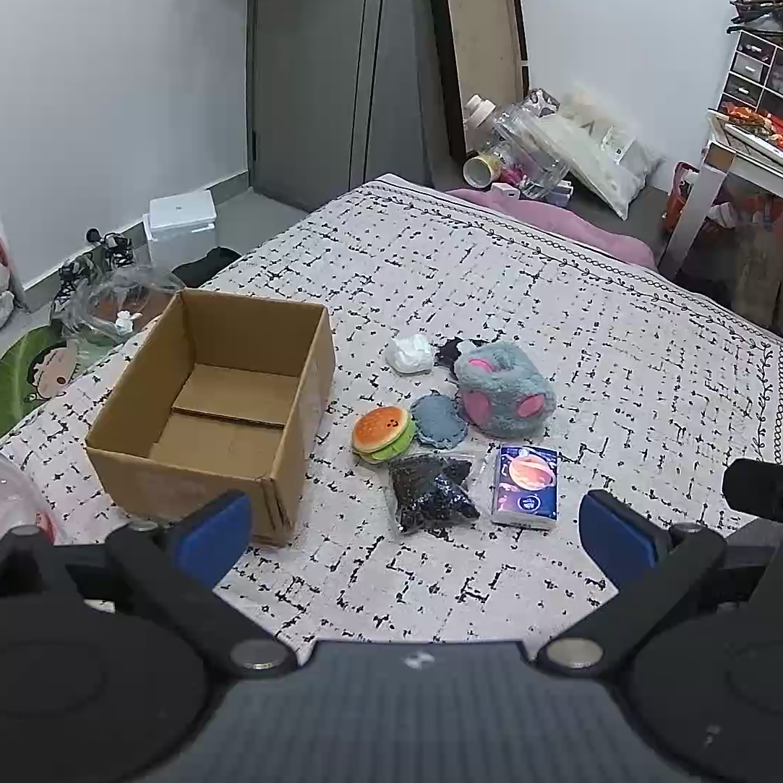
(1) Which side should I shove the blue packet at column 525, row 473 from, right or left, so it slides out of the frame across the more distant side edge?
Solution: right
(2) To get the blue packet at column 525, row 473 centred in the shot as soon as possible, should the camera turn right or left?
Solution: right
